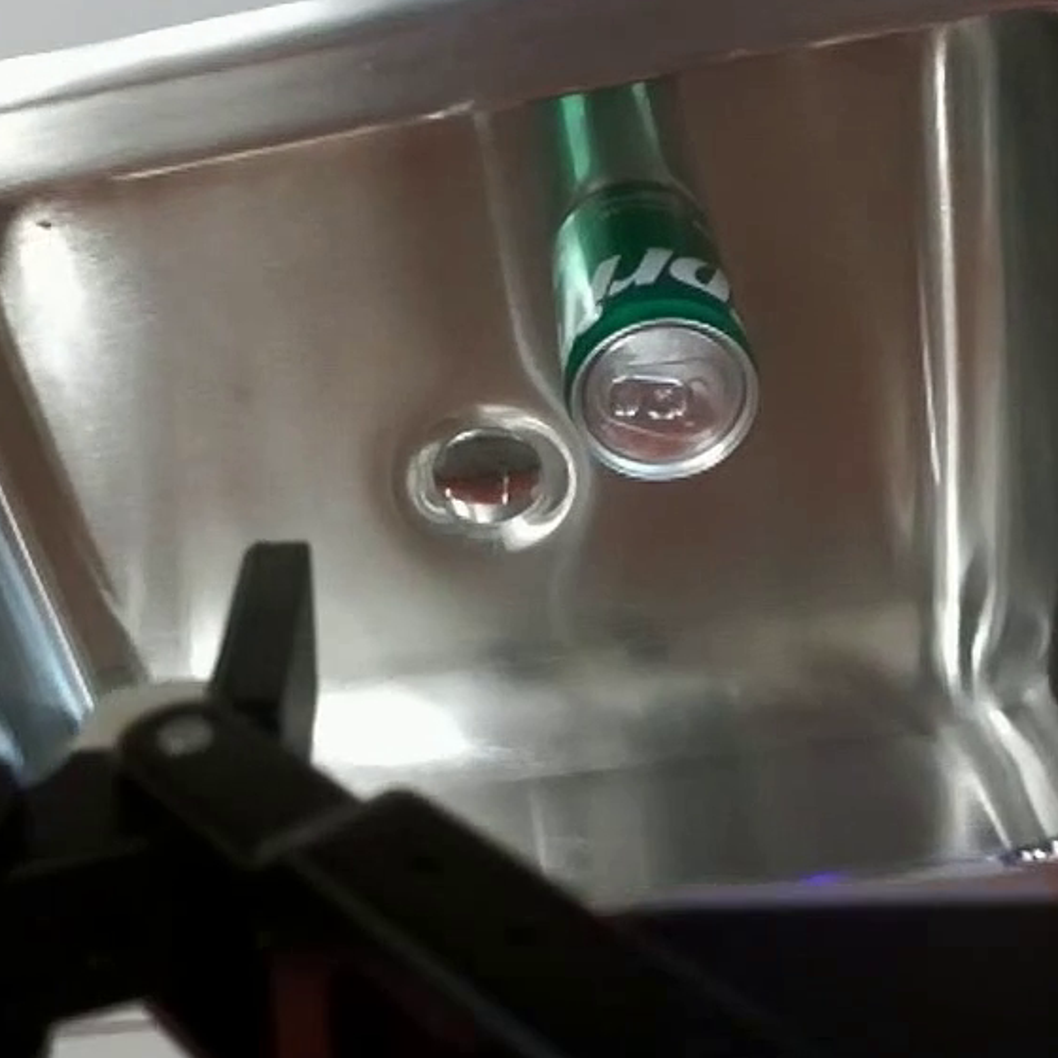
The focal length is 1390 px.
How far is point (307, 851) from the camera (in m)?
0.09
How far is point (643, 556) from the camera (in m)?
0.54
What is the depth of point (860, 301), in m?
0.48
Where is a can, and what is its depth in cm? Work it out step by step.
Pixel: (652, 346)
Edges: (558, 306), (719, 258)
Size in pixels = sqrt((719 - 558)^2 + (306 - 258)^2) = 168 px
Physical size ≈ 5.4 cm
Depth = focal length * physical size / size in pixels = 1390 * 5.4 / 168 = 44.7 cm
